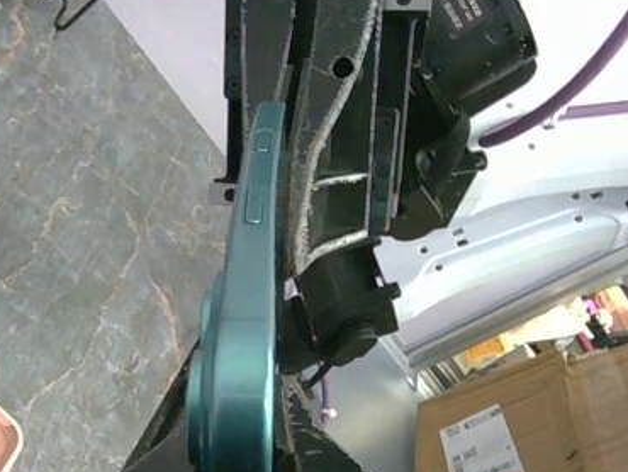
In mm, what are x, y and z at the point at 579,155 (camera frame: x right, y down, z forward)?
(164, -49, 434)

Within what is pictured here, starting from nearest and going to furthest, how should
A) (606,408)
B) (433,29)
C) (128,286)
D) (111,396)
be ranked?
(433,29) → (111,396) → (128,286) → (606,408)

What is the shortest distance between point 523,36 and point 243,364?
281mm

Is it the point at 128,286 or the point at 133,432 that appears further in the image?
the point at 128,286

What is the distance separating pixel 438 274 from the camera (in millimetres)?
522

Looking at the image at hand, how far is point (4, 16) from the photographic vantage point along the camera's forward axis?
0.565 metres

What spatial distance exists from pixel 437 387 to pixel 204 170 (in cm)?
49.4

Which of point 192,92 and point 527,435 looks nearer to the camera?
point 527,435

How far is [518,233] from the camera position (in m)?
0.520

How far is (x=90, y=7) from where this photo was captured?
0.704m

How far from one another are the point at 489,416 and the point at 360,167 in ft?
1.875

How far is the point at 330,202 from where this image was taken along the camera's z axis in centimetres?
26.3

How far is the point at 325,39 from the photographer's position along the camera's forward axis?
243 mm

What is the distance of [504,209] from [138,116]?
14.34 inches

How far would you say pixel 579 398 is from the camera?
2.263ft

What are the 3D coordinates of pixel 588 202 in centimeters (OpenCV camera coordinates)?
(20.2, -2.3, 51.6)

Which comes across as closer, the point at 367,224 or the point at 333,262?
the point at 367,224

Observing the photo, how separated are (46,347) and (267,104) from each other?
289 mm

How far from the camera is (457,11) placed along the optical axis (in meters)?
0.322

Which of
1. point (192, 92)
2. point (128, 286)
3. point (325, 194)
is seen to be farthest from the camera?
point (192, 92)

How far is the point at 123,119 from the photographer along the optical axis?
25.13 inches

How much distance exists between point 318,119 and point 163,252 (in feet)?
1.244

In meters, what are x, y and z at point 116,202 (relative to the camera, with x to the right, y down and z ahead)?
(-0.168, -0.028, 0.558)
